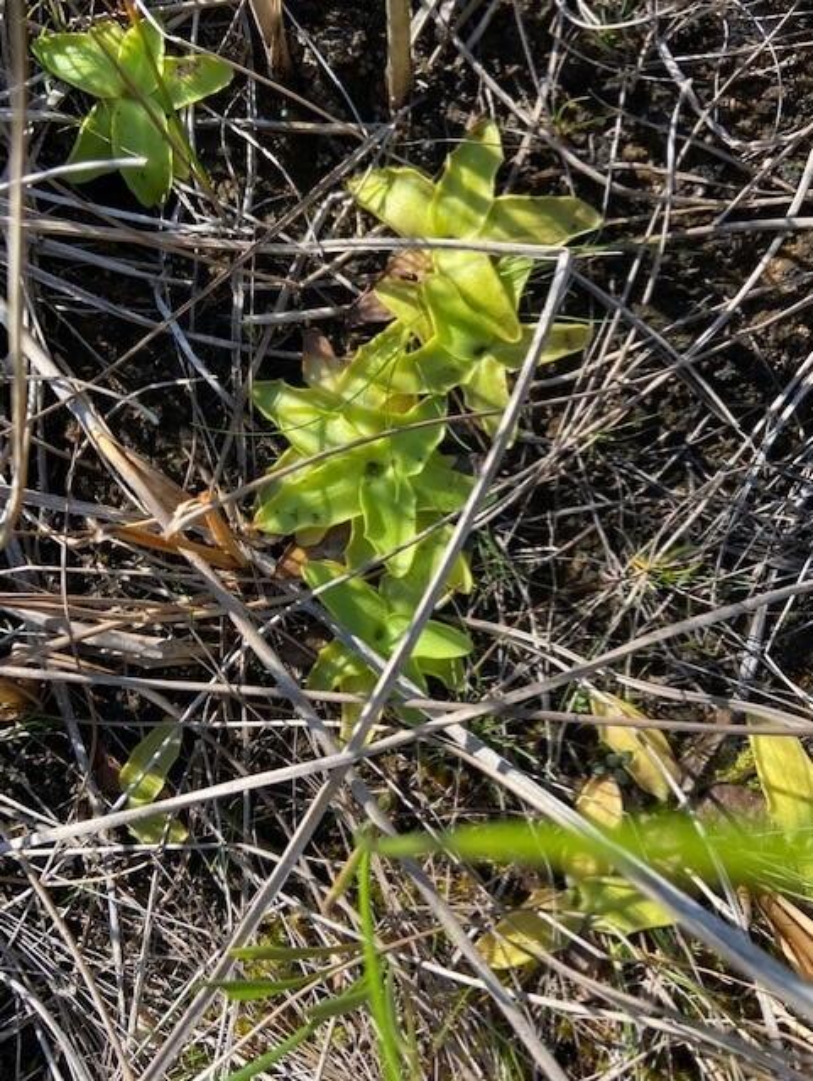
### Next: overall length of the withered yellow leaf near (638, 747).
3 centimeters

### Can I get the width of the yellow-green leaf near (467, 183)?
1 centimeter

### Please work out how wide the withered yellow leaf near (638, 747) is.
1 centimeter

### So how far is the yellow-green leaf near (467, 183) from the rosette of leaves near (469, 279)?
2 centimeters

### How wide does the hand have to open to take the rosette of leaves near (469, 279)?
5 centimeters

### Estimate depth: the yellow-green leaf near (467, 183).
35 centimeters

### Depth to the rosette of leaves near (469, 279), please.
35 centimeters

